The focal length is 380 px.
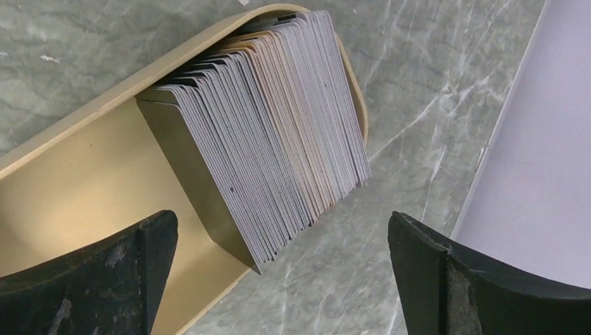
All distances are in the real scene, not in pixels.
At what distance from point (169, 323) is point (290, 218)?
7.5 cm

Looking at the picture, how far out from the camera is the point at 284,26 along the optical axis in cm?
15.4

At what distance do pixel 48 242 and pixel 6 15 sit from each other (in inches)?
3.86

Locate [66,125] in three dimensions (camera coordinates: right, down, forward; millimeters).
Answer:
(-84, -15, 137)

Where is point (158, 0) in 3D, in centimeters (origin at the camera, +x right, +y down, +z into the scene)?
(-6.4, -7.7, 17.4)

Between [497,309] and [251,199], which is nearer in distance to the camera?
[497,309]

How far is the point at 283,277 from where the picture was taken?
0.255m

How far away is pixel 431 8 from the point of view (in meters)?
0.267

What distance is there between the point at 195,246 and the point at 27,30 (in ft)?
0.411

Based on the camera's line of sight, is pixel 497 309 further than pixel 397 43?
No

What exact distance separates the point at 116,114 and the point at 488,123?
1.015ft

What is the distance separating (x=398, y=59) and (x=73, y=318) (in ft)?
0.800

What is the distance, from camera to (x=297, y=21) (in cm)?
15.3

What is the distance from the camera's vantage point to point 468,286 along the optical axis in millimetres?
79

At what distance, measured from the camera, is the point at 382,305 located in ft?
1.054

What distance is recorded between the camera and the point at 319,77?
0.162 m

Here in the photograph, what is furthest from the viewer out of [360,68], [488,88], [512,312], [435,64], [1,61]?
[488,88]

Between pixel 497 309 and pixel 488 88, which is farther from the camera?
pixel 488 88

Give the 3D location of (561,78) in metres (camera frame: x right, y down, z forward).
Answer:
(0.263, -0.088, 0.368)

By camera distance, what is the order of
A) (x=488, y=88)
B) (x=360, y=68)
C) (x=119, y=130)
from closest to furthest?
(x=119, y=130)
(x=360, y=68)
(x=488, y=88)

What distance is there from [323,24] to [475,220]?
0.318 meters

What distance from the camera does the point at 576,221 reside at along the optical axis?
1.068ft

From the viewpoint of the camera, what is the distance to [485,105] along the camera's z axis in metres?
0.331
